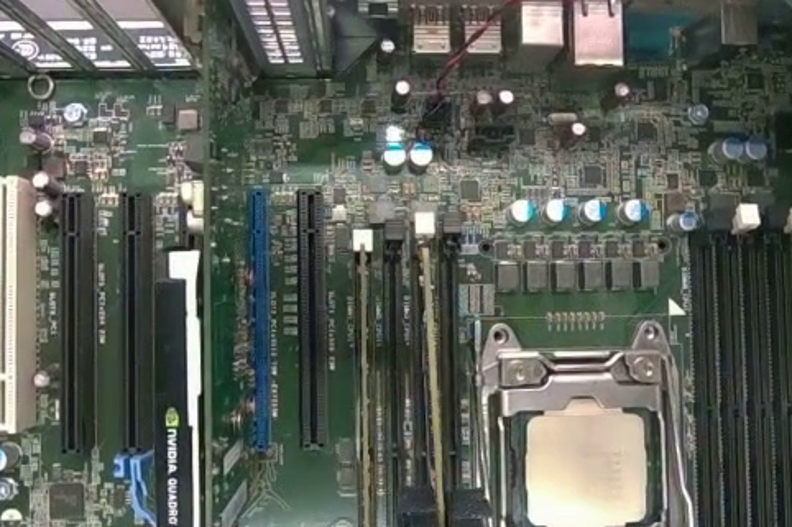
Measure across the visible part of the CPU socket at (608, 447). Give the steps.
Actual size ≈ 7.3 cm
Opposite edges: (480, 451), (682, 446)
Size in the image = √((682 − 480)² + (451 − 446)²) = 202 px
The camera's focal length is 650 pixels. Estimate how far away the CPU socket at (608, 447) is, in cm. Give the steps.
Distance from the camera = focal length × actual size / size in the image = 650 × 7.3 / 202 = 23.5 cm
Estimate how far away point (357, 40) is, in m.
0.234
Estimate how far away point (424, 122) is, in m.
0.237
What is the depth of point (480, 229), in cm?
23.8
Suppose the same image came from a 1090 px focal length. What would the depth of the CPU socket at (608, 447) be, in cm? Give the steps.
Distance from the camera = focal length × actual size / size in the image = 1090 × 7.3 / 202 = 39.4 cm
